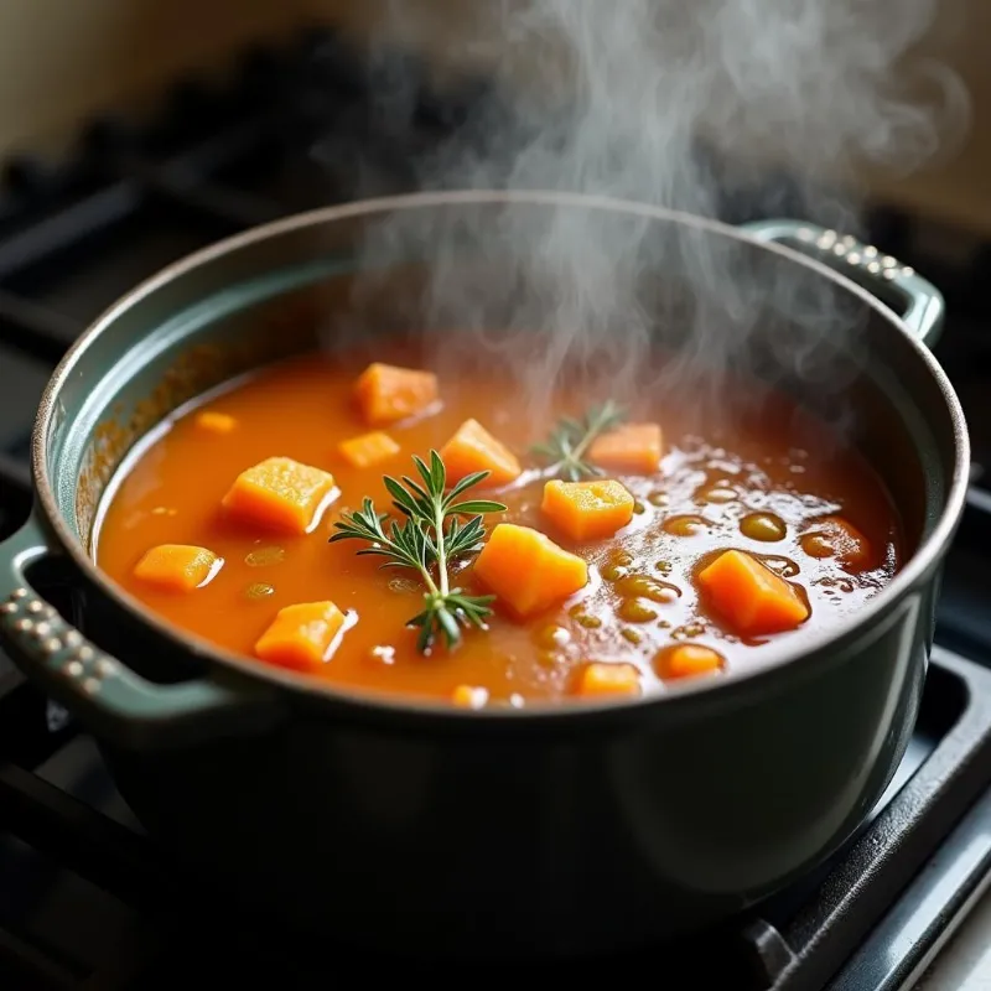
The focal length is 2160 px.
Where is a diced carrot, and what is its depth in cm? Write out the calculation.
Position in the image: (528, 569)
Endpoints: (480, 554), (582, 587)
Apparent size = sqrt((582 - 480)^2 + (587 - 554)^2) = 107 px
True size: about 3.0 cm
Distance from the camera = focal length * true size / apparent size = 2160 * 3.0 / 107 = 60.6 cm
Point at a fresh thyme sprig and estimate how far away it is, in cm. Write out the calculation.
Position in the image: (429, 545)
Endpoints: (414, 456), (456, 644)
Apparent size = sqrt((456 - 414)^2 + (644 - 456)^2) = 193 px
True size: about 5.5 cm
Distance from the camera = focal length * true size / apparent size = 2160 * 5.5 / 193 = 61.6 cm
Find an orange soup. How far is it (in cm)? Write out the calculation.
Position in the image: (497, 550)
Endpoints: (100, 519), (899, 544)
Apparent size = sqrt((899 - 100)^2 + (544 - 519)^2) = 799 px
True size: about 23.7 cm
Distance from the camera = focal length * true size / apparent size = 2160 * 23.7 / 799 = 64.1 cm
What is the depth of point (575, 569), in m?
0.608
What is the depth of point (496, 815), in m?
0.514
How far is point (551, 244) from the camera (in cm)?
72.1
